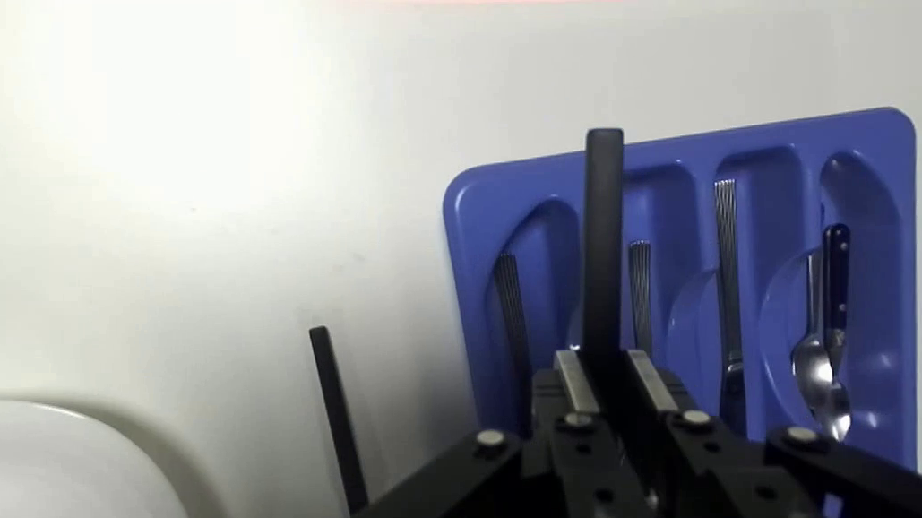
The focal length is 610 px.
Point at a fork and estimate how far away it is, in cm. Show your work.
Pixel: (602, 233)
Edge pixels: (600, 376), (603, 128)
Size in pixels = sqrt((603 - 600)**2 + (376 - 128)**2) = 248 px
True size ~ 6.4 cm
Depth = focal length * true size / size in pixels = 610 * 6.4 / 248 = 15.7 cm
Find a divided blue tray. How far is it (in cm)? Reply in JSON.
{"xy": [886, 260], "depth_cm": 41.0}
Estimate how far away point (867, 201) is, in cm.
40.0
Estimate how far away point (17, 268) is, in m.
0.295
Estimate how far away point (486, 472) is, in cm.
11.0
